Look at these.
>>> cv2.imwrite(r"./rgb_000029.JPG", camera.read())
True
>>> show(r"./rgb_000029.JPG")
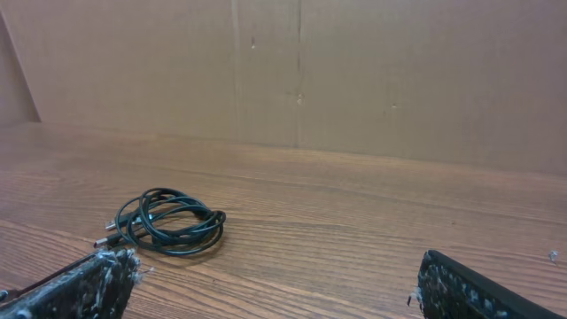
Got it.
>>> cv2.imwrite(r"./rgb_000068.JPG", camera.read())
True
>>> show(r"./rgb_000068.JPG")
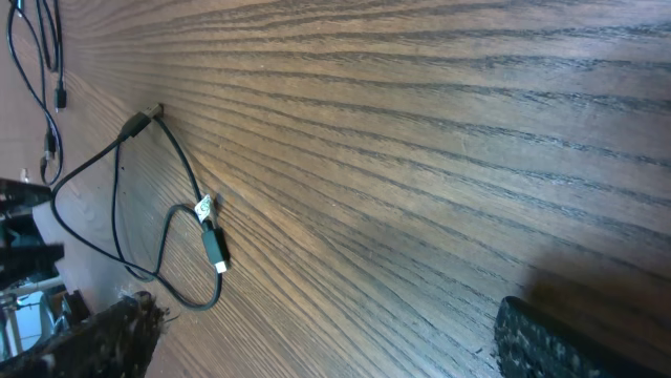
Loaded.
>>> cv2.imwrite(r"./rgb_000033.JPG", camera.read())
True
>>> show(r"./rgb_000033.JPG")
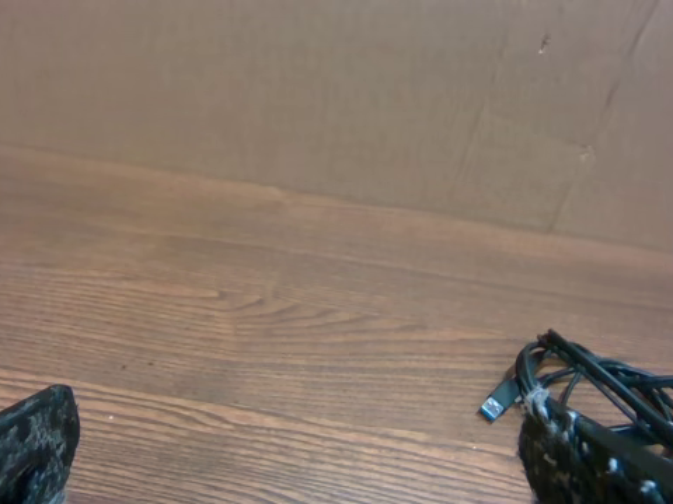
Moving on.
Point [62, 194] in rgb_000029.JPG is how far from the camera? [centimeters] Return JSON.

{"answer_cm": 49.4}

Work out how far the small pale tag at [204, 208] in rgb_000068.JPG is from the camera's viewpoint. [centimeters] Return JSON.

{"answer_cm": 21.4}

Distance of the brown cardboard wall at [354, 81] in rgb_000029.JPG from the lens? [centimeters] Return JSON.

{"answer_cm": 56.4}

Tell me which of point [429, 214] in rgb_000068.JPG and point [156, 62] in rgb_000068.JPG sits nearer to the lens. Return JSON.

{"answer": "point [429, 214] in rgb_000068.JPG"}

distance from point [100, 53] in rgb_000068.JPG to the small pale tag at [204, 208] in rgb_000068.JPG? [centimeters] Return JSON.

{"answer_cm": 24.2}

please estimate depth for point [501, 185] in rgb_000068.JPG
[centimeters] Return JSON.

{"answer_cm": 10.3}

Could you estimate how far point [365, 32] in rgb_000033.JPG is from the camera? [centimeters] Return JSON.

{"answer_cm": 52.4}

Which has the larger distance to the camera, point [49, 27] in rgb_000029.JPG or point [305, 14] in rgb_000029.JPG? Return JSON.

{"answer": "point [49, 27] in rgb_000029.JPG"}

